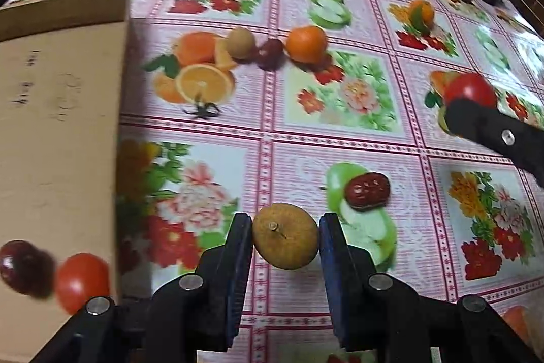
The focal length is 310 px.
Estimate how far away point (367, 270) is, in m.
0.088
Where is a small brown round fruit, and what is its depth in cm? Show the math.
Pixel: (285, 237)
Edges: (285, 203), (285, 270)
Apparent size = 270 - 203 = 67 px
Physical size ~ 2.6 cm
Distance = focal length * physical size / apparent size = 310 * 2.6 / 67 = 12.0 cm
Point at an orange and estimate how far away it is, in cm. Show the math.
Pixel: (307, 42)
Edges: (284, 46), (327, 46)
Apparent size = 327 - 284 = 43 px
Physical size ~ 3.5 cm
Distance = focal length * physical size / apparent size = 310 * 3.5 / 43 = 25.2 cm
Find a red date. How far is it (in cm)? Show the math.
Pixel: (367, 190)
Edges: (363, 174), (372, 209)
Apparent size = sqrt((372 - 363)**2 + (209 - 174)**2) = 36 px
Physical size ~ 2.3 cm
Distance = focal length * physical size / apparent size = 310 * 2.3 / 36 = 19.8 cm
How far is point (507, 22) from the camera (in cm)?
42.3
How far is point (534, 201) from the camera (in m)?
0.221
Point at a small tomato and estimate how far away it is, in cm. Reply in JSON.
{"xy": [81, 281], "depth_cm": 11.0}
